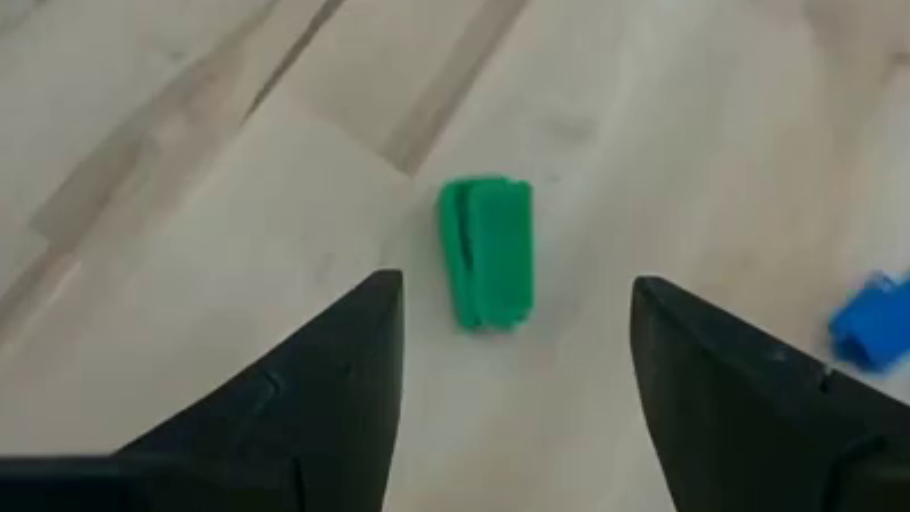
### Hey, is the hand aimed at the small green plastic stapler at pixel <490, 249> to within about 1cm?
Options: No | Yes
No

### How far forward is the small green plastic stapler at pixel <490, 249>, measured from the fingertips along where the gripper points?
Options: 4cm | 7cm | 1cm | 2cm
7cm

